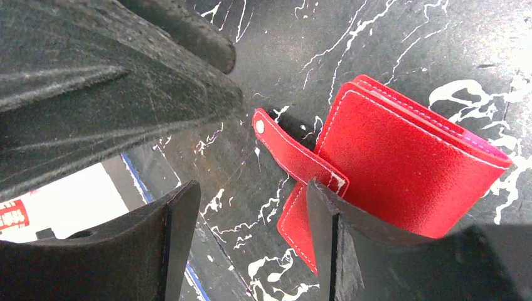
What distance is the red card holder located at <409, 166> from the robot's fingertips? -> Approximately 7.8 cm
